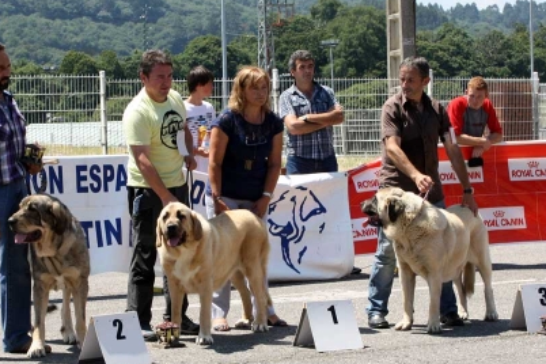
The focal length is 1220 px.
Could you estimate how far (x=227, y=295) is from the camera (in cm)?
1019

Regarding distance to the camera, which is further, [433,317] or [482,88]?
[482,88]

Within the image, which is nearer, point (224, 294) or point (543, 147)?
point (224, 294)

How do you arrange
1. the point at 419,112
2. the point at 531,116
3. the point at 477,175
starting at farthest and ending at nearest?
1. the point at 531,116
2. the point at 477,175
3. the point at 419,112

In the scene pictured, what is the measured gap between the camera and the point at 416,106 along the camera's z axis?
10.2 meters

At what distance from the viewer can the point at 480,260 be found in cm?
1030

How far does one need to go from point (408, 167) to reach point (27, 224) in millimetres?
3135

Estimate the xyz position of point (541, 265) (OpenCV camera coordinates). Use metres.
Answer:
(3.24, 1.01, 14.81)

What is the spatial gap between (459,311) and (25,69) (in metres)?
16.6

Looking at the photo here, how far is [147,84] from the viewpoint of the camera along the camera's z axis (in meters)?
9.53

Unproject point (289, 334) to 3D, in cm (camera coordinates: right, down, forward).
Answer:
(14, 123, 988)

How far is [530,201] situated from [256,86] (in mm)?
6746

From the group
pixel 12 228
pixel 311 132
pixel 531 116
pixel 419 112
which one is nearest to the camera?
pixel 12 228

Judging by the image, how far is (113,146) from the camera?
19401 mm

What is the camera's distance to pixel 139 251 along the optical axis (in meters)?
9.61

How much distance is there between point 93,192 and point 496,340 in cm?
521

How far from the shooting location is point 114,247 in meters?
13.0

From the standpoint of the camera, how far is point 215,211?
396 inches

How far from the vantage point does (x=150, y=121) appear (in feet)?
30.9

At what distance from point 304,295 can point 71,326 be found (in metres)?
3.72

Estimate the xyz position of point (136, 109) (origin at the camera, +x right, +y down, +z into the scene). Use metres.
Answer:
(-1.06, -0.56, 9.48)

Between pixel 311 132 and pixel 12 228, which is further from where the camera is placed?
pixel 311 132

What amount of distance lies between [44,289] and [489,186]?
769 cm
